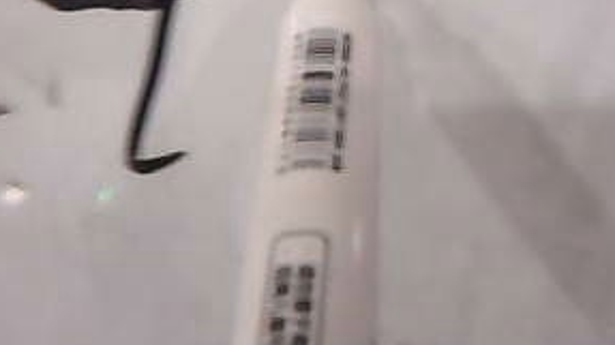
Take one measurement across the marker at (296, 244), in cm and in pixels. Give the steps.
Physical span ≈ 1.4 cm
Edges: (246, 243), (375, 246)
Span in the image = sqrt((375 - 246)^2 + (246 - 243)^2) = 129 px
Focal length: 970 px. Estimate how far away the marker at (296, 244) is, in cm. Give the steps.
Distance from the camera = focal length * physical span / span in the image = 970 * 1.4 / 129 = 10.5 cm
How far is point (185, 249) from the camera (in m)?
0.188
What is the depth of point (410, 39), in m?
0.160
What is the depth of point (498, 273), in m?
0.168
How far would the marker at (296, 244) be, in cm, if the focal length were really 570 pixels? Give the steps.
Distance from the camera = focal length * physical span / span in the image = 570 * 1.4 / 129 = 6.2 cm
